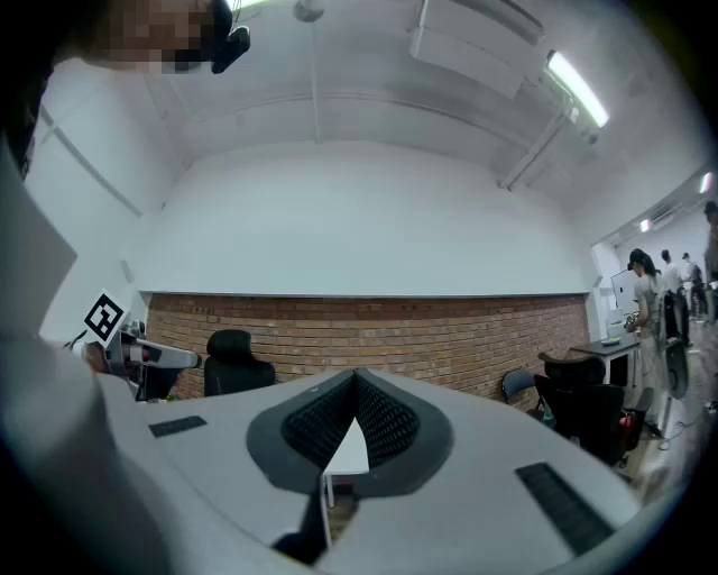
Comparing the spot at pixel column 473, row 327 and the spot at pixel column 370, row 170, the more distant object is the spot at pixel column 370, row 170.
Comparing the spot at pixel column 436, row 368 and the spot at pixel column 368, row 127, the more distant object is the spot at pixel column 368, row 127.
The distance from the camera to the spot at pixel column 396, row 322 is 45.1 in.
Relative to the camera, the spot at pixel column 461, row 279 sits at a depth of 44.2 in.
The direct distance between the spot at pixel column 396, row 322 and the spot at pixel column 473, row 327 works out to 25.8 in.
